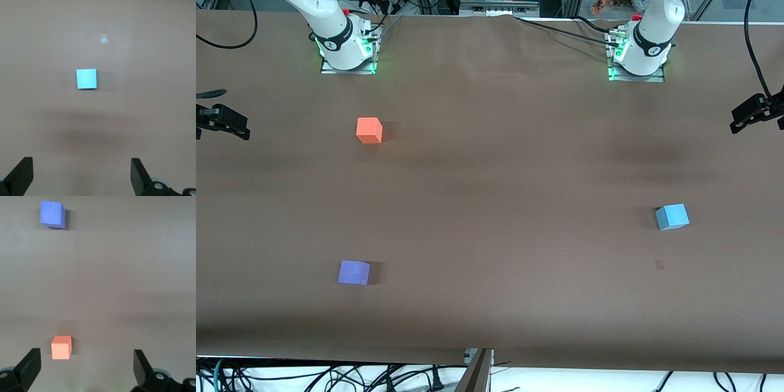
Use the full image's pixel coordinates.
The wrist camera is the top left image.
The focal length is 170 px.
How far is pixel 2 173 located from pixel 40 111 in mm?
304

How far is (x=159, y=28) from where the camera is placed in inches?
21.96

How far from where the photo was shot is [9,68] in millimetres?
575

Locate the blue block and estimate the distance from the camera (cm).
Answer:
[86,78], 53.2 cm

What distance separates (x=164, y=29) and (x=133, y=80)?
0.649 ft

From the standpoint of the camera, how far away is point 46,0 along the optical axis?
21.26 inches

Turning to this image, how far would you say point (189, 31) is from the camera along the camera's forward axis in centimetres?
56.0

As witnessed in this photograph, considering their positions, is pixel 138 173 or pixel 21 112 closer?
pixel 138 173

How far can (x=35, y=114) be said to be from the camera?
0.60 meters

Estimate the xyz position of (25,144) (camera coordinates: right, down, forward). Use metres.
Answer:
(-0.274, 0.176, 0.620)

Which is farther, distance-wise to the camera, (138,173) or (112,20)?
(112,20)

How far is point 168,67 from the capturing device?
579 mm

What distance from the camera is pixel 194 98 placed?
1.958ft

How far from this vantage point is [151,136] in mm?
618

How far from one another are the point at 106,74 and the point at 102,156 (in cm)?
30.6

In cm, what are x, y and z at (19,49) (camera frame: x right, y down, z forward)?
(-27.2, -16.8, 56.5)

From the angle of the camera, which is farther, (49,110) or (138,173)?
(49,110)

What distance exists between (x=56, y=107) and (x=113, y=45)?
0.29 m
